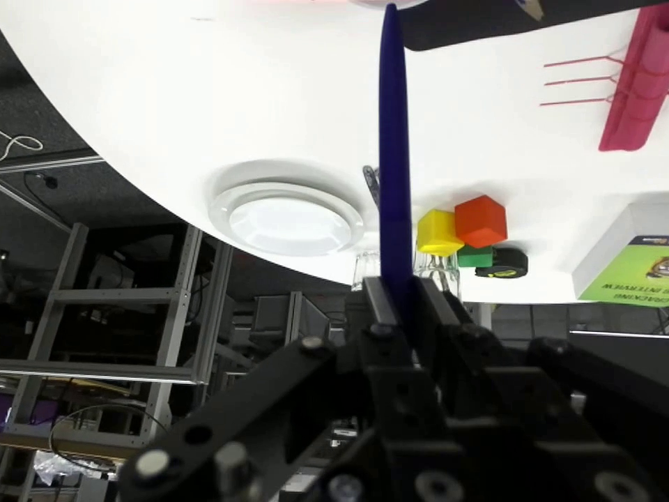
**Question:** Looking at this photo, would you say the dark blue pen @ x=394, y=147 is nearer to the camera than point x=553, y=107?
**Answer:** Yes

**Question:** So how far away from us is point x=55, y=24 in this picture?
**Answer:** 18.4 inches

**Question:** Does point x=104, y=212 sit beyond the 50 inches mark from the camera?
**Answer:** Yes

